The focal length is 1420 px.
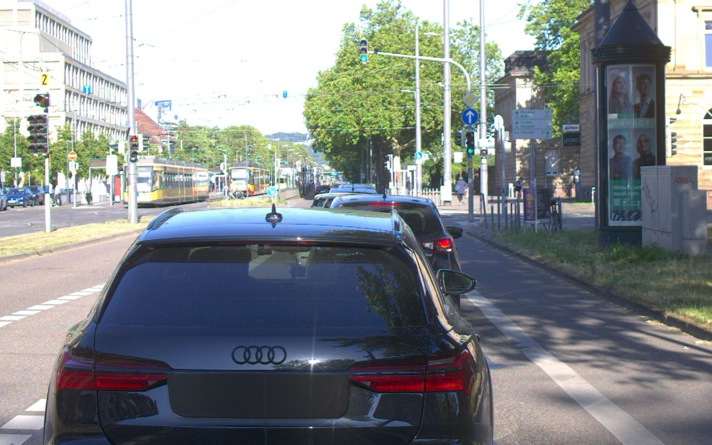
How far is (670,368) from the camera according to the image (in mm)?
12390

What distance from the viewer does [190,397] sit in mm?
5014

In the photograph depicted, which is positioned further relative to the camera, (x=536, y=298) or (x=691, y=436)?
(x=536, y=298)

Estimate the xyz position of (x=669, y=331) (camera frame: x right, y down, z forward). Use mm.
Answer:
(3459, 1200, 15756)

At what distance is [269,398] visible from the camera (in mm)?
5201

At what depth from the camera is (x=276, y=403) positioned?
5.14m

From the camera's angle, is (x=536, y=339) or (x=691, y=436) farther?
(x=536, y=339)

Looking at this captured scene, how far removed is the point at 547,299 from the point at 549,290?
1.59 metres

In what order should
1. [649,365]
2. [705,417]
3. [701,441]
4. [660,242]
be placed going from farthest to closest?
[660,242] > [649,365] > [705,417] > [701,441]

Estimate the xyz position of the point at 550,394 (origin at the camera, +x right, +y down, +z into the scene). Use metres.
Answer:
(1.48, 1.29, 10.79)

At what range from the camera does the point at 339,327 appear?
525 centimetres

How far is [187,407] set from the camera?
16.3 feet

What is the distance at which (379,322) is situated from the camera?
533 centimetres

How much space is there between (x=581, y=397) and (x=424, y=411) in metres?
5.78

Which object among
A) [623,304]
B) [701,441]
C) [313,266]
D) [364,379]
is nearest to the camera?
[364,379]

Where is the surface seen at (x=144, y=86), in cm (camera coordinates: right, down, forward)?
(-748, -477, 5019)

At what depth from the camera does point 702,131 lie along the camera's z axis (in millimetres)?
63596

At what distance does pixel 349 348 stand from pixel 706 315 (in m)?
11.3

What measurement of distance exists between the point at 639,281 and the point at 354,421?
16301mm

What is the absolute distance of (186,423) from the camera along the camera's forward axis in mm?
4978

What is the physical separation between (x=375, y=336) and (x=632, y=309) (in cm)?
1410

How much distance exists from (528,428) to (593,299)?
11.2 meters

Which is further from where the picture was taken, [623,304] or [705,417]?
[623,304]
